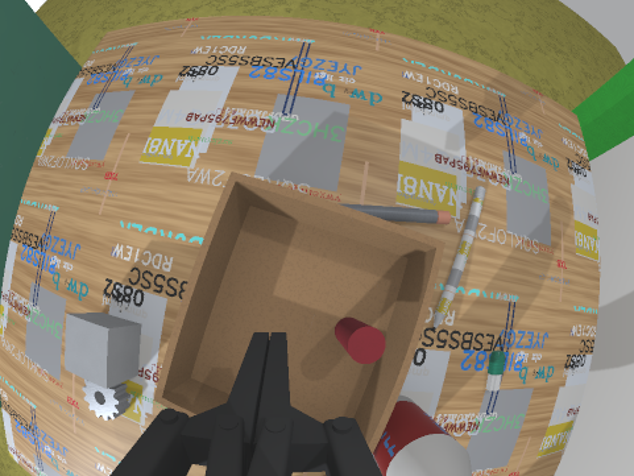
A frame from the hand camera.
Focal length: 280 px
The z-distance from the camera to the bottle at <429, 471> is 4 in.
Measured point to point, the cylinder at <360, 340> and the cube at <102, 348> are 7 in apart.
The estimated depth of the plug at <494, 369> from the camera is 8 in.
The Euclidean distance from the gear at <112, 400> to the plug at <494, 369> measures 13 in.
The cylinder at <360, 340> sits 6 in from the camera.
